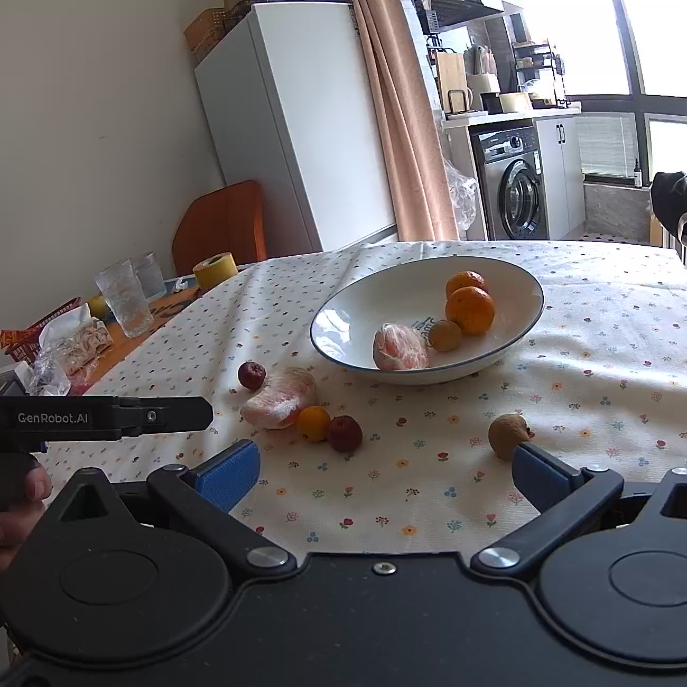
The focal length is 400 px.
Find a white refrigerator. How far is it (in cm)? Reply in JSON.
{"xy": [286, 94], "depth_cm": 94.8}
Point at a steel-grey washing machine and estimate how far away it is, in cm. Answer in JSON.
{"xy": [506, 156], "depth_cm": 168.1}
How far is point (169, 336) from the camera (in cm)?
52.3
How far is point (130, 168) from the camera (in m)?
1.122
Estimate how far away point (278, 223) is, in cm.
124.4
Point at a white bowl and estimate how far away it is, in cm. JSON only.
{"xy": [403, 294], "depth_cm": 41.7}
